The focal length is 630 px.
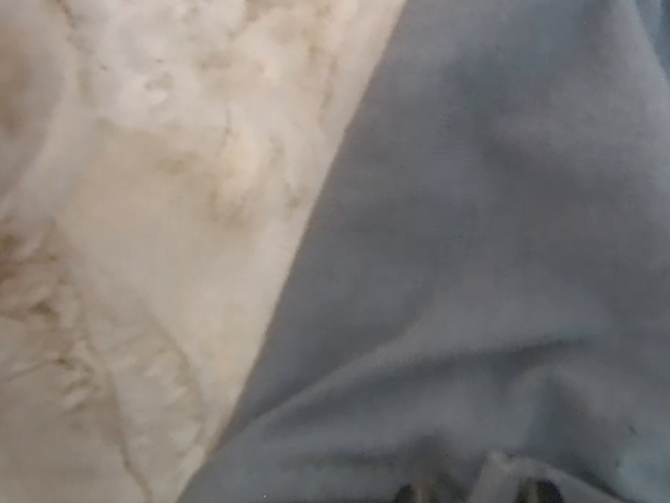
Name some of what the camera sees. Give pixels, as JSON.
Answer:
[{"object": "cloth", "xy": [566, 176]}]

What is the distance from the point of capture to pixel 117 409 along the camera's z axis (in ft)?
0.371

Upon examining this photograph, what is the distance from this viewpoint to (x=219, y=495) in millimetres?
108

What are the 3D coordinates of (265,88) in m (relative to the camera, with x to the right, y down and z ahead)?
(-0.011, -0.025, 0.108)

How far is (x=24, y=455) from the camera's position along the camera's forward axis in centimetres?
11.6

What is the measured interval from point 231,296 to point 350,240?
21mm

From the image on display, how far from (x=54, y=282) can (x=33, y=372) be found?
0.52 inches

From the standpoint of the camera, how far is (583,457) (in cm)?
9.5

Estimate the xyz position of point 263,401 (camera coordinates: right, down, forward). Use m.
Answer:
(-0.009, 0.021, 0.107)

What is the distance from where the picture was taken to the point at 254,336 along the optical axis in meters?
0.109

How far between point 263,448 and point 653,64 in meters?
0.082

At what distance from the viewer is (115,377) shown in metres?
0.113

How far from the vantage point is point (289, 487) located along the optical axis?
10.5 centimetres

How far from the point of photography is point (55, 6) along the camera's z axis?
0.371 ft
